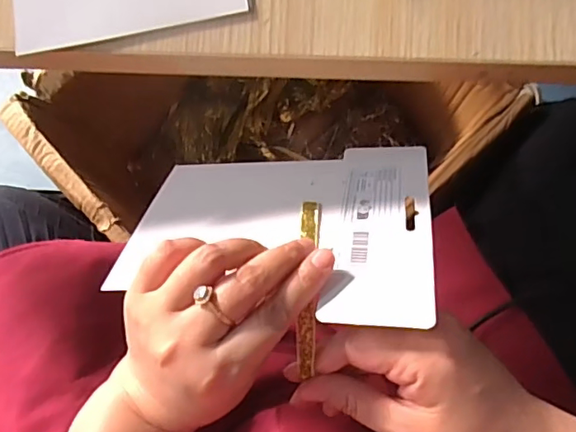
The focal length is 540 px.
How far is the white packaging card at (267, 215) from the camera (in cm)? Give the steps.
Opposite edges: (101, 287), (434, 287)
Real size ≈ 20.3 cm
Size in pixels = 434 - 101 = 333 px
Distance from the camera = focal length × real size / size in pixels = 540 × 20.3 / 333 = 32.9 cm
